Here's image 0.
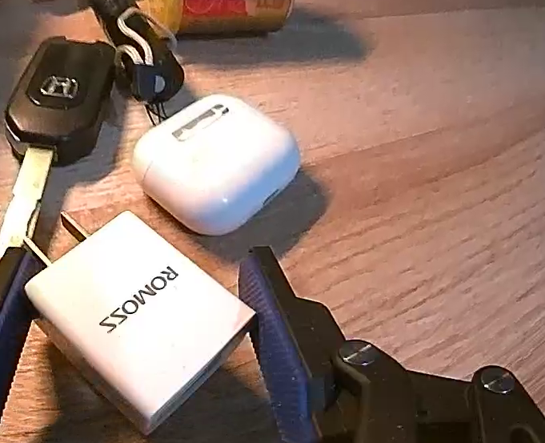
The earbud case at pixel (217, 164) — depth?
149 mm.

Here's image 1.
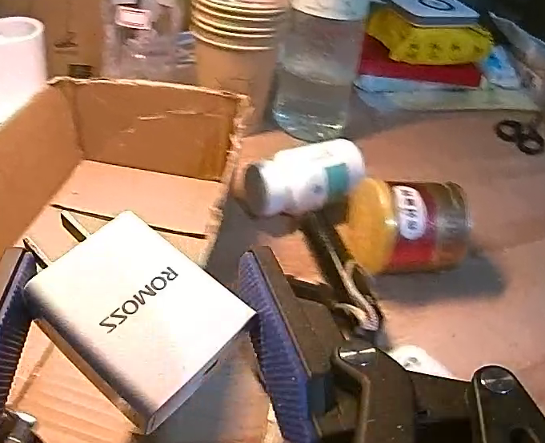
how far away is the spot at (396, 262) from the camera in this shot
275 mm.

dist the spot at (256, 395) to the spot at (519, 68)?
530 mm.

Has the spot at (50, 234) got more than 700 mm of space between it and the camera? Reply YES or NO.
NO.

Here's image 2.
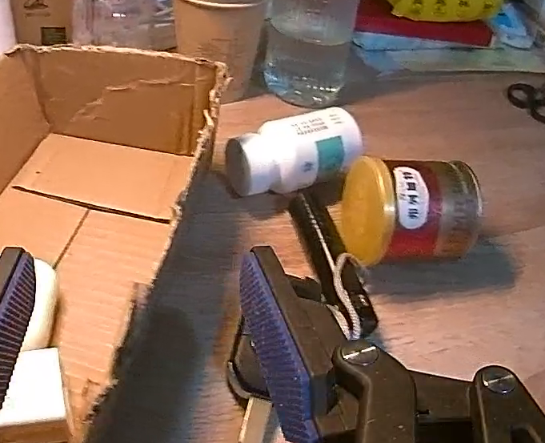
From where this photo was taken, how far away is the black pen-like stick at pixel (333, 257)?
244 mm.

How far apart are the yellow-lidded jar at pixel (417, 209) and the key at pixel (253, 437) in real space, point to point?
126 mm.

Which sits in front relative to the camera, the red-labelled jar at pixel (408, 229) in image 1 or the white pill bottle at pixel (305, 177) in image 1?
The red-labelled jar.

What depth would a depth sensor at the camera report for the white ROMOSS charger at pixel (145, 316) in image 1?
101 mm.

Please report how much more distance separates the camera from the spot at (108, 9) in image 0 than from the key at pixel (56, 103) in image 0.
47 mm.

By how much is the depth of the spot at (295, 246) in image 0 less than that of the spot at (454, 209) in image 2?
75 mm.

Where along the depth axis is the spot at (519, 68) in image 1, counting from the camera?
555 mm.

